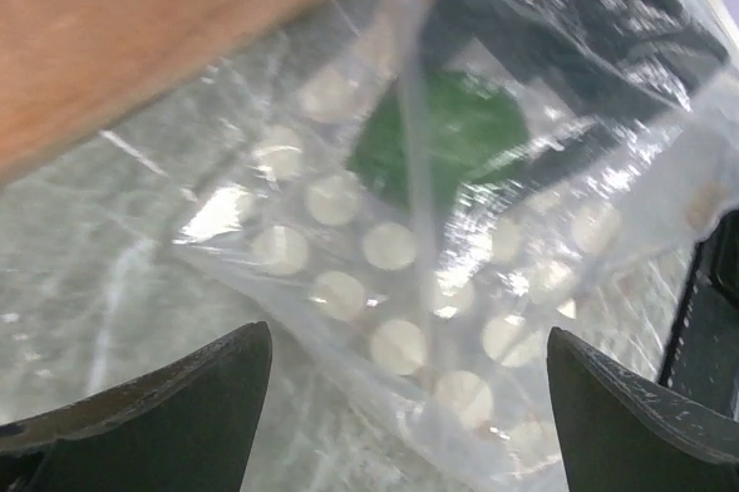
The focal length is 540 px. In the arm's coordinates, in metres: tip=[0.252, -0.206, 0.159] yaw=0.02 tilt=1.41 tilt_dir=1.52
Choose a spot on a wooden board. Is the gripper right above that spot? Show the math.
Wooden board: at (38, 52)
Going straight down, the gripper lands at: (297, 443)
Offset right in the picture ≈ -0.164 m
Offset up in the picture ≈ 0.176 m
Picture right, in the arm's axes = (cos(yaw), sin(yaw)) = (cos(0.02), sin(0.02)) = (1.000, 0.020)
Picture up, in the arm's axes = (-sin(yaw), cos(yaw)) = (-0.020, 1.000)
Move = offset right × picture right + offset up × picture up = -0.164 × (1.000, 0.020) + 0.176 × (-0.020, 1.000) = (-0.168, 0.173) m
New position = tip + move = (0.252, -0.206) + (-0.168, 0.173) = (0.084, -0.033) m
Length of the move = √((-0.168)² + 0.173²) = 0.241 m
Lined up (within 0.02 m)? 0.241 ≥ 0.02, so no
